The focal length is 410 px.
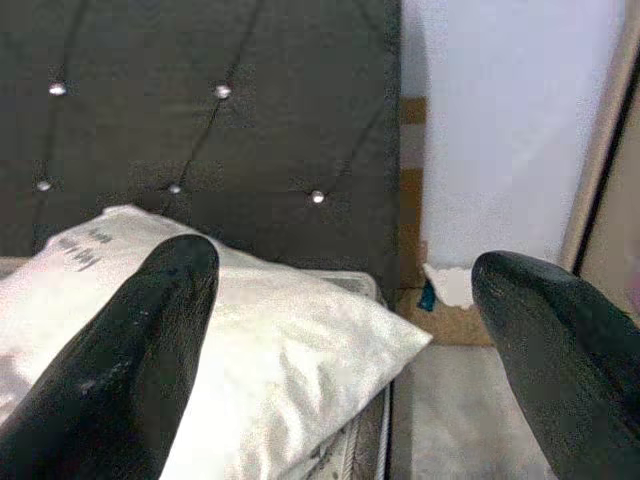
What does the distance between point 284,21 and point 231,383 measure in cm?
49.0

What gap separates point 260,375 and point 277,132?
1.313 feet

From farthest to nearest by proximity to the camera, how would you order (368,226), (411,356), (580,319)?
(368,226)
(411,356)
(580,319)

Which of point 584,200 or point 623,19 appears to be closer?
point 623,19

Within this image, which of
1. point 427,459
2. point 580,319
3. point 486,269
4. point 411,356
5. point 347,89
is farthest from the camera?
point 427,459

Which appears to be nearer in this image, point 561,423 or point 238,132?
point 561,423

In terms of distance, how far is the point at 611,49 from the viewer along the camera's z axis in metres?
0.850

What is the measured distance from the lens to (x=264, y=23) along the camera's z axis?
1.907ft

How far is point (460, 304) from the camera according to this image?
1052 mm

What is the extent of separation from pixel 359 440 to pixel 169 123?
56.8cm

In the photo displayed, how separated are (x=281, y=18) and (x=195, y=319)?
594 mm

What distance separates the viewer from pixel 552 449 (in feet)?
0.244

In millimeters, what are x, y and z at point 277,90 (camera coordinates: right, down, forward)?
(-68, -233, 624)

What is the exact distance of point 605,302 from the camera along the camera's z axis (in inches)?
2.82

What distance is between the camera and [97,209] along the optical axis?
79.7 centimetres

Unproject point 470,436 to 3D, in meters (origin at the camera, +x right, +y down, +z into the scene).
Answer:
(0.340, 0.445, 0.923)

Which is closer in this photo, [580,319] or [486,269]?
[580,319]

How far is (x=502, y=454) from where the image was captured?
0.885m

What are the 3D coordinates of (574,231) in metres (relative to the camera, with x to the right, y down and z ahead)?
(0.643, -0.026, 1.023)

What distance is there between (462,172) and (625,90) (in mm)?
362

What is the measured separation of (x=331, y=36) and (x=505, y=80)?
20.43 inches

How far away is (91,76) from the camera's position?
2.161 ft

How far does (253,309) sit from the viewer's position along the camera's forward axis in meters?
0.472
